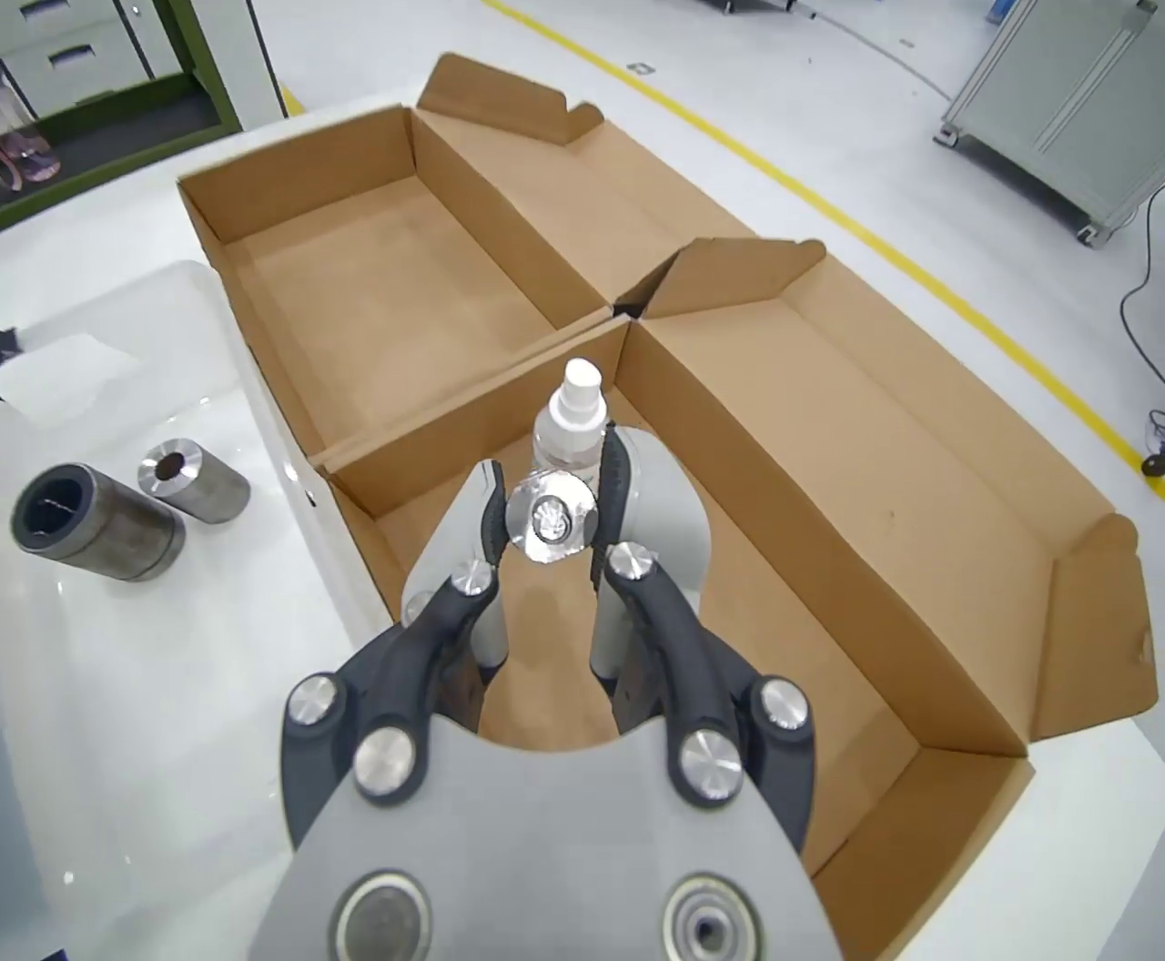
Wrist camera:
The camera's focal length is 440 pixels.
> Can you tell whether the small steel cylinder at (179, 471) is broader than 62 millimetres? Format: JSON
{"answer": false}
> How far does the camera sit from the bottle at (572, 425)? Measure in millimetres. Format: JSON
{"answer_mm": 195}
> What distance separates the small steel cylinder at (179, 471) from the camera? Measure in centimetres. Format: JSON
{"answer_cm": 25.6}
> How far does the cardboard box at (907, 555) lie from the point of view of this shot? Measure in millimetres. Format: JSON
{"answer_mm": 239}
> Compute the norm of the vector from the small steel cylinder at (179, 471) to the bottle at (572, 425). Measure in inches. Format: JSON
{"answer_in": 9.6}
